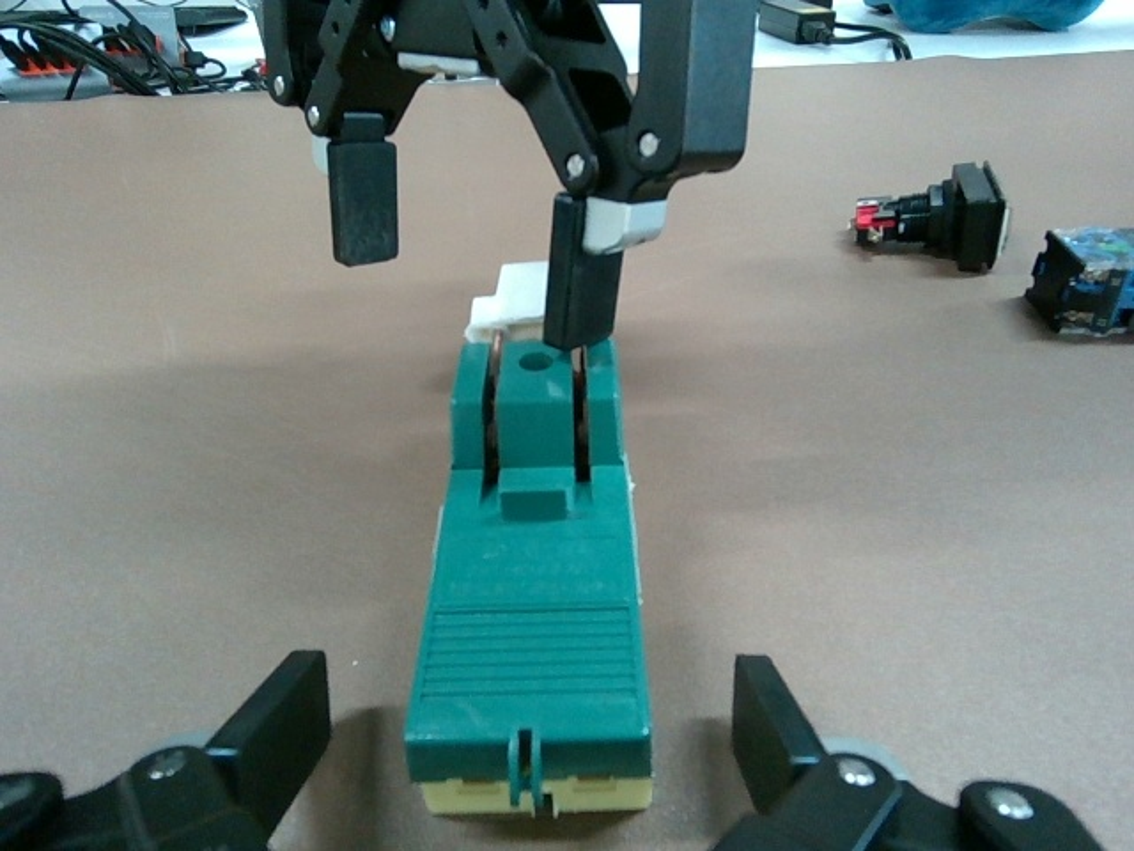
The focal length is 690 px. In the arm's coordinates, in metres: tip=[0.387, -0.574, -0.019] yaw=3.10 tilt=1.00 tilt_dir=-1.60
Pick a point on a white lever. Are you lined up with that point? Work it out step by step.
White lever: at (516, 293)
Going straight down, the gripper lands at: (529, 692)
Gap right in the picture ≈ -0.004 m
Gap up in the picture ≈ 0.086 m
Picture right, in the arm's axes = (cos(yaw), sin(yaw)) = (cos(3.10), sin(3.10)) = (-0.999, 0.042)
Picture up, in the arm's axes = (-sin(yaw), cos(yaw)) = (-0.042, -0.999)
Move = gap right × picture right + gap up × picture up = -0.004 × (-0.999, 0.042) + 0.086 × (-0.042, -0.999) = (0.000, -0.086) m
Goal = tip + move = (0.387, -0.574) + (0.000, -0.086) = (0.387, -0.660) m
Length of the move = √(0.000² + (-0.086)²) = 0.086 m
Lined up (within 0.02 m)? 0.086 ≥ 0.02, so no
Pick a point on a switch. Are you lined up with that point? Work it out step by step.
Switch: at (534, 587)
Going straight down, the gripper lands at: (529, 692)
Gap right in the picture ≈ 0.004 m
Gap up in the picture ≈ -0.003 m
Picture right, in the arm's axes = (cos(yaw), sin(yaw)) = (cos(3.10), sin(3.10)) = (-0.999, 0.042)
Picture up, in the arm's axes = (-sin(yaw), cos(yaw)) = (-0.042, -0.999)
Move = gap right × picture right + gap up × picture up = 0.004 × (-0.999, 0.042) + (-0.003) × (-0.042, -0.999) = (-0.004, 0.003) m
Goal = tip + move = (0.387, -0.574) + (-0.004, 0.003) = (0.383, -0.571) m
Length of the move = √((-0.004)² + 0.003²) = 0.005 m
Lined up (within 0.02 m)? 0.005 < 0.02, so yes
